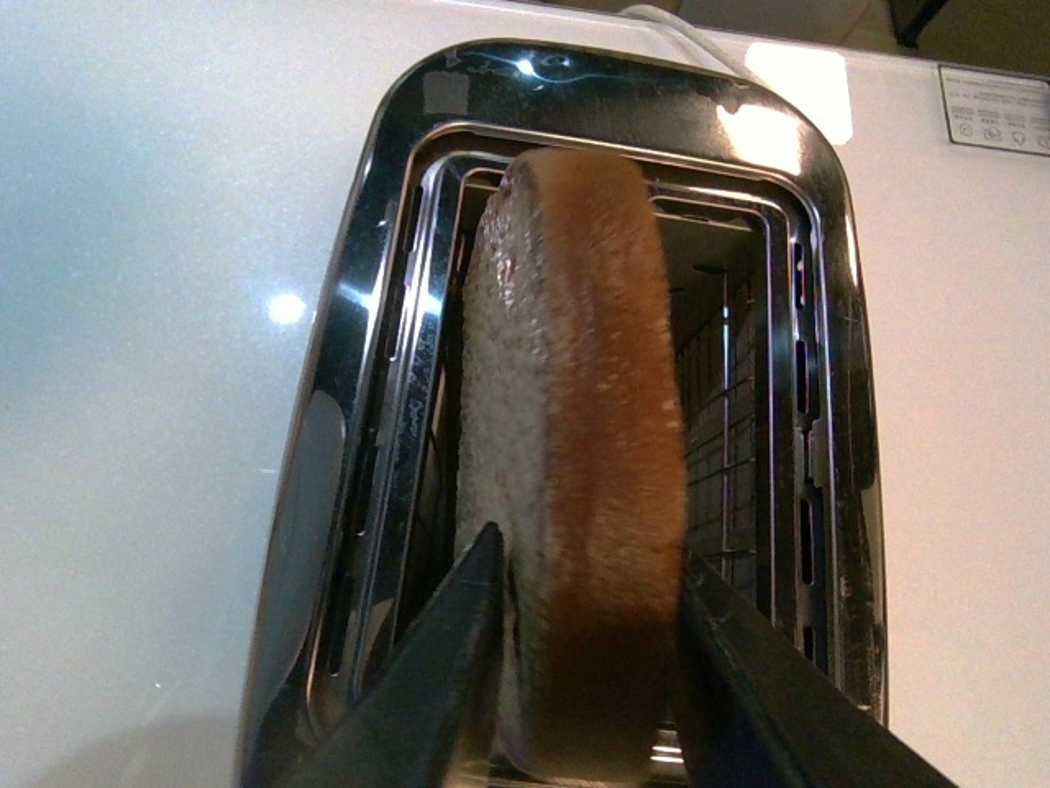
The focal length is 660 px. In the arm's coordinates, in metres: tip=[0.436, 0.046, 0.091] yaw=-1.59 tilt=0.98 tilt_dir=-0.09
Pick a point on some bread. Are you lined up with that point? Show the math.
Bread: at (575, 378)
Going straight down, the gripper lands at: (576, 547)
Error right in the picture ≈ -0.005 m
Error up in the picture ≈ 0.015 m
Picture right, in the arm's axes = (cos(yaw), sin(yaw)) = (cos(-1.59), sin(-1.59)) = (-0.019, -1.000)
Picture up, in the arm's axes = (-sin(yaw), cos(yaw)) = (1.000, -0.019)
Move = error right × picture right + error up × picture up = -0.005 × (-0.019, -1.000) + 0.015 × (1.000, -0.019) = (0.015, 0.005) m
Target = tip + move = (0.436, 0.046) + (0.015, 0.005) = (0.451, 0.051) m
Distance to move = √(0.015² + 0.005²) = 0.016 m
Lined up (within 0.02 m)? 0.016 < 0.02, so yes
